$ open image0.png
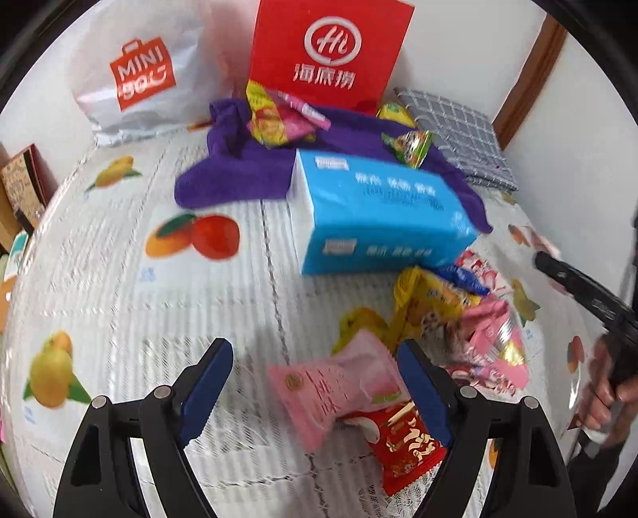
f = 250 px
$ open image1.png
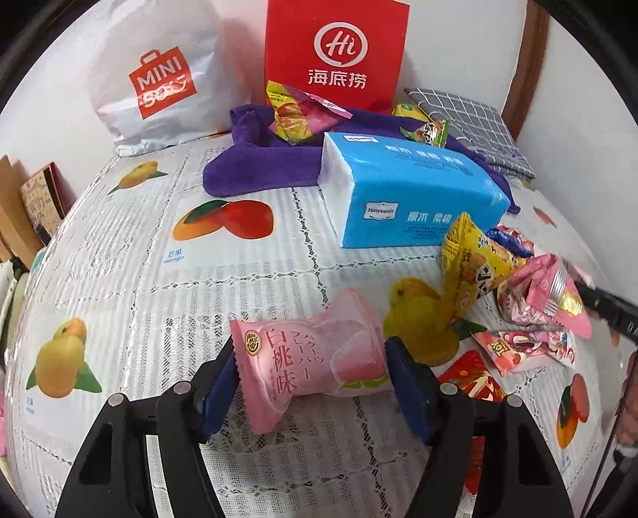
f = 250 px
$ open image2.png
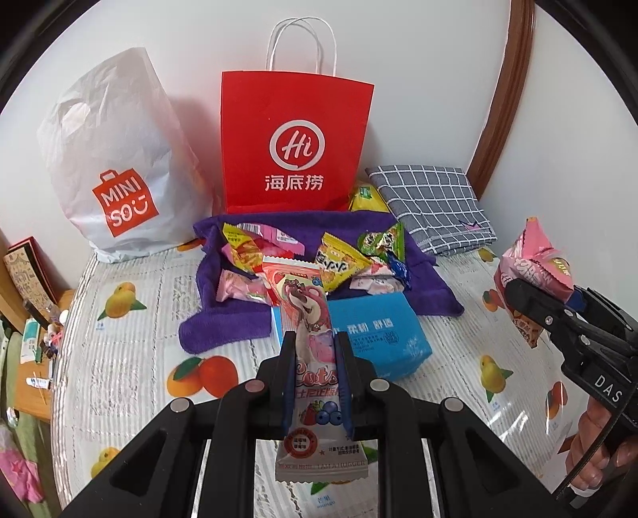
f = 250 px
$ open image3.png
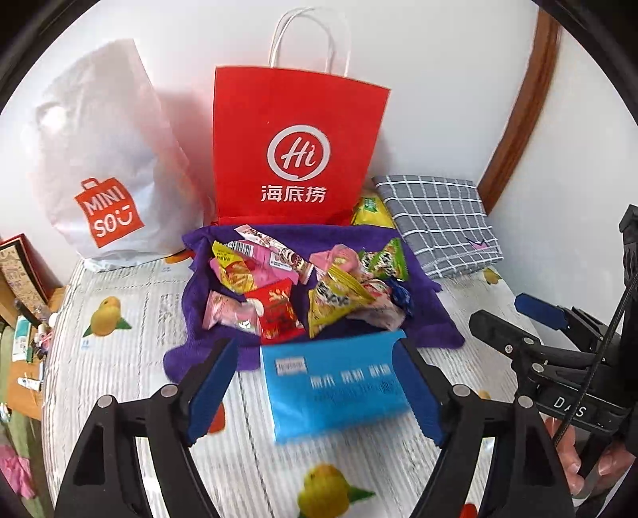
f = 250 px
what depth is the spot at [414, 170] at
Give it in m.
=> Around 0.485 meters
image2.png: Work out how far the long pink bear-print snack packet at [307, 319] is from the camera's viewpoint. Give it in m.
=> Around 0.118 meters
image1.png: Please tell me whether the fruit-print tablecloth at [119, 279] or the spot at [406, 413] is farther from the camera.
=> The fruit-print tablecloth at [119, 279]
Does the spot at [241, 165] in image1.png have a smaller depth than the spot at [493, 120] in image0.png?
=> Yes
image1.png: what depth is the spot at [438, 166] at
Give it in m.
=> Around 0.153 meters
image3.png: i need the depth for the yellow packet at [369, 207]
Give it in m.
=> Around 0.433 meters
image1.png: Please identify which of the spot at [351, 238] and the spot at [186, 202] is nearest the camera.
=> The spot at [351, 238]
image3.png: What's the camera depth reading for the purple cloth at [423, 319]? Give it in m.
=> Around 0.328 meters
